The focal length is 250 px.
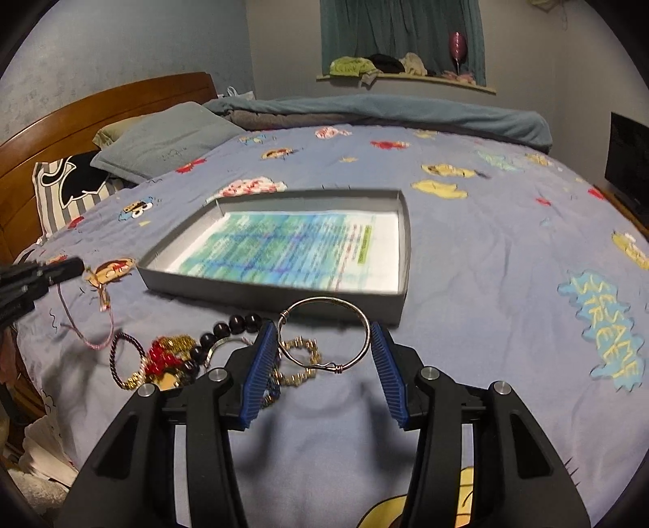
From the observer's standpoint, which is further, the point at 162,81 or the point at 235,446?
the point at 162,81

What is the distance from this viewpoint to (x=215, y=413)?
0.056 metres

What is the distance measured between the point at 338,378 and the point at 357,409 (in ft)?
0.086

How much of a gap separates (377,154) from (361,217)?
0.365m

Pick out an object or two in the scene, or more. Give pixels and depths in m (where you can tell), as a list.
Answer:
- shallow grey cardboard tray [400, 292]
- blue cartoon-print bedspread [467, 284]: 0.205 m
- gold link chain [302, 376]
- silver wire bangle [367, 325]
- black round-bead bracelet [221, 331]

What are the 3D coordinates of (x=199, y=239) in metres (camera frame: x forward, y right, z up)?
(0.343, -0.184, 0.041)

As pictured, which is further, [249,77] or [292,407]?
[249,77]

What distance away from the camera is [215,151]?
80.5 cm

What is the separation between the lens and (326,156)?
0.608m

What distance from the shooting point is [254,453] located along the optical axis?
0.116 meters

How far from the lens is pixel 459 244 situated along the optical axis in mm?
253

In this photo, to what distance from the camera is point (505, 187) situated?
1.249 ft

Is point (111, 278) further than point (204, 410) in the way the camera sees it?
Yes

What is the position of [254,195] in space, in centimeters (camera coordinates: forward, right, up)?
(36.1, -10.2, 10.7)

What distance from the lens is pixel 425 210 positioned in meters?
0.324

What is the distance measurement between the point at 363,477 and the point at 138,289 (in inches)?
12.48

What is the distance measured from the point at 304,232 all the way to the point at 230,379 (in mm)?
254

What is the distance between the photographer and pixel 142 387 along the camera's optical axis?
0.060 m
